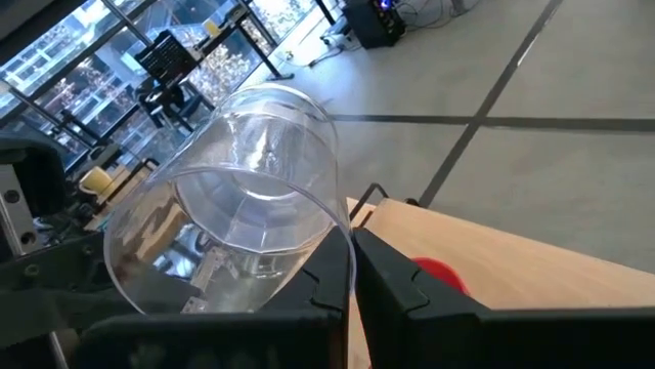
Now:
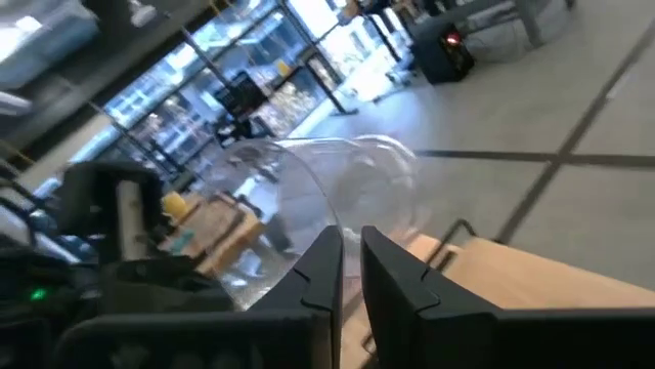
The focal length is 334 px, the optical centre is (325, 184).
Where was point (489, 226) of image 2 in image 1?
[415, 188]
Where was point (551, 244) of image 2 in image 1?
[466, 199]
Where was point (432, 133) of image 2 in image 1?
[366, 98]
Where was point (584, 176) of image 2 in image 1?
[495, 138]
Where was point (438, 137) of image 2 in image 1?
[372, 102]
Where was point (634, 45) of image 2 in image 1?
[538, 17]
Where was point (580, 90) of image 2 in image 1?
[495, 58]
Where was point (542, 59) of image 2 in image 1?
[465, 27]
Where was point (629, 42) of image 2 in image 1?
[535, 14]
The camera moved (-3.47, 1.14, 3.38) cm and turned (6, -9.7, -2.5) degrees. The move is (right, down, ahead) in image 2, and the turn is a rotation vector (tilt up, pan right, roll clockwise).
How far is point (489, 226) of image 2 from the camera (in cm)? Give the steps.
Match in image 1: (415, 188)
Lens distortion: small
Corrected for the turn = (415, 188) rotated by (-6, 9.7, 2.5) degrees = (479, 230)
Shift in x = 479 - 489 = -10 px
Pixels from centre = 479 - 325 = 154 px
Depth = (focal length × move right - pixels from centre × move ahead) / shift = (334 × (-3.47) - 154 × 3.38) / (-10) = (-1158.98 - 520.52) / (-10) = -1679.5 / (-10) = 167.9 cm
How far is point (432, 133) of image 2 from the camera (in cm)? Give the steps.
Match in image 1: (366, 98)
Lens distortion: small
Corrected for the turn = (366, 98) rotated by (-6, 9.7, 2.5) degrees = (427, 135)
Shift in x = 427 - 432 = -5 px, too small to triangulate
Depth ≈ 282.7 cm
